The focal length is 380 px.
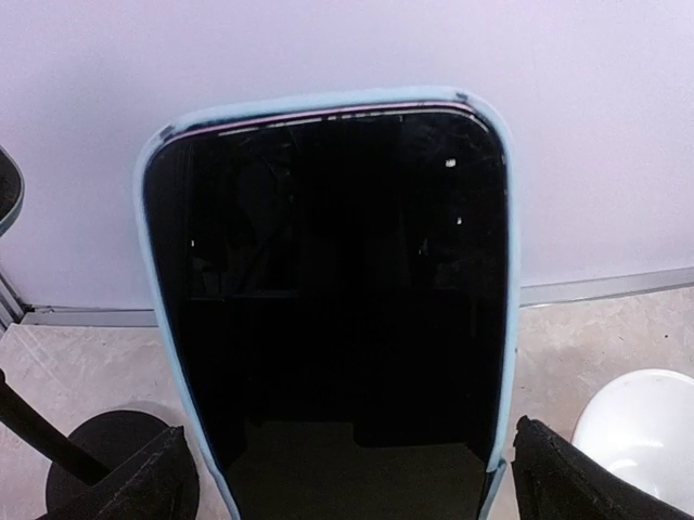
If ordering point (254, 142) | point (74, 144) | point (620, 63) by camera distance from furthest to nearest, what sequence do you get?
point (74, 144) > point (620, 63) > point (254, 142)

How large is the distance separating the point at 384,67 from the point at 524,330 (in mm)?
203

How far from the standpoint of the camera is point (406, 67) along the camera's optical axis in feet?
0.658

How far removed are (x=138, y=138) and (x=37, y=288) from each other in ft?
0.810

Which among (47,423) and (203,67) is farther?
(203,67)

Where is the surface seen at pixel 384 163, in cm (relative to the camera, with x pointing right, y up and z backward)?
(0.6, 1.6, -6.1)

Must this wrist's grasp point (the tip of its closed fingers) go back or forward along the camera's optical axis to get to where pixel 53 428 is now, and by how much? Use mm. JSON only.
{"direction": "forward", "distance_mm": 42}

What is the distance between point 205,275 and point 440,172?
0.046 metres

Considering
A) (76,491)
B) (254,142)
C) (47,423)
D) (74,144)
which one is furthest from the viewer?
(74,144)

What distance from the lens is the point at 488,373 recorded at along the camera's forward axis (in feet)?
0.231

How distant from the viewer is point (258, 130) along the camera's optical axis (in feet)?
0.199

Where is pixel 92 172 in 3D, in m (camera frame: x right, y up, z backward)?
(-0.192, 0.066, -0.239)

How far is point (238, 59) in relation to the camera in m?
0.196

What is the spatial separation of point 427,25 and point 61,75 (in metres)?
0.241

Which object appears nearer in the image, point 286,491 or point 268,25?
point 286,491

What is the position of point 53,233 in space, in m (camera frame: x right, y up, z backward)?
(-0.266, 0.025, -0.274)

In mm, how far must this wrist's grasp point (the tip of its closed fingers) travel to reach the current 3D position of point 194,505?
149

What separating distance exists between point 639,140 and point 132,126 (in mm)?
361

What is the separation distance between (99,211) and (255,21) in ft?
0.634

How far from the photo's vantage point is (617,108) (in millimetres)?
205

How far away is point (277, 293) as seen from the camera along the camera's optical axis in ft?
0.225

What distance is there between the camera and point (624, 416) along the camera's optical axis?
15.2cm

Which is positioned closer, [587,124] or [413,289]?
[413,289]

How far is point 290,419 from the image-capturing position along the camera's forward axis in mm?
77

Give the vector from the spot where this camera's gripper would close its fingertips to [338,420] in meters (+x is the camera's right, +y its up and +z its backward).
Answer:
(-0.003, 0.017, 0.018)

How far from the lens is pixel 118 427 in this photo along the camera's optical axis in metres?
0.200

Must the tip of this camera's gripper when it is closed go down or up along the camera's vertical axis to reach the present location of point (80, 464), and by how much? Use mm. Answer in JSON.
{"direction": "down", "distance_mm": 57}
